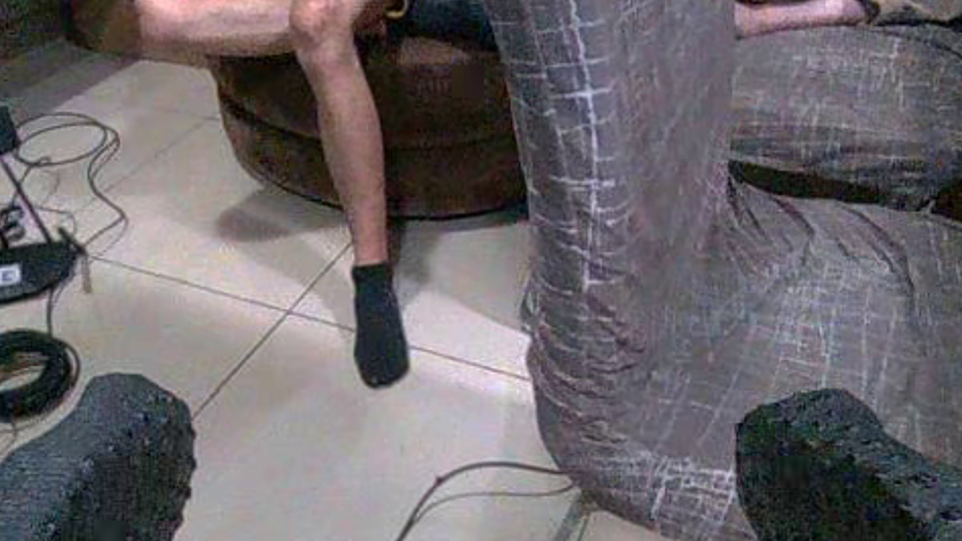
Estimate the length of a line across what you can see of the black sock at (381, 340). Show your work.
Actual size ≈ 19.9 cm
Edge pixels: (379, 263), (383, 387)
Size in pixels = √((383 − 379)² + (387 − 263)²) = 124 px
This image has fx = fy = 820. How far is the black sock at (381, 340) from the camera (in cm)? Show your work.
Distance = focal length × actual size / size in pixels = 820 × 19.9 / 124 = 131.6 cm
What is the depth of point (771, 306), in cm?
66.8
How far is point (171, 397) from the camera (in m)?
0.10
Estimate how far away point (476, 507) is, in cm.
104.8
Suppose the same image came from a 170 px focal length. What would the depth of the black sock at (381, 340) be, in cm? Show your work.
Distance = focal length × actual size / size in pixels = 170 × 19.9 / 124 = 27.3 cm
